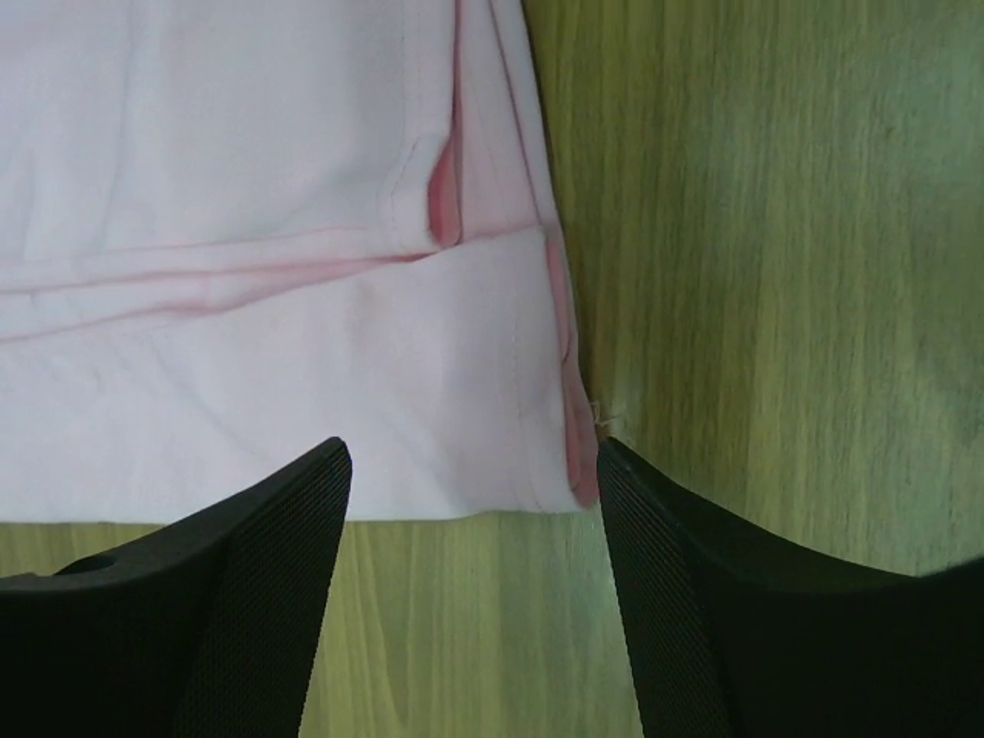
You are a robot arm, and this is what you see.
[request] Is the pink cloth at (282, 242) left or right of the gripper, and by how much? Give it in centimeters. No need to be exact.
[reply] left 7
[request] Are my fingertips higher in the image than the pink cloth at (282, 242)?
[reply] no
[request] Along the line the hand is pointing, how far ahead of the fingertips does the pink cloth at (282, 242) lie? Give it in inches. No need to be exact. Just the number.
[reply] 4
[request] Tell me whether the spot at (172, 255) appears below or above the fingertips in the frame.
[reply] above
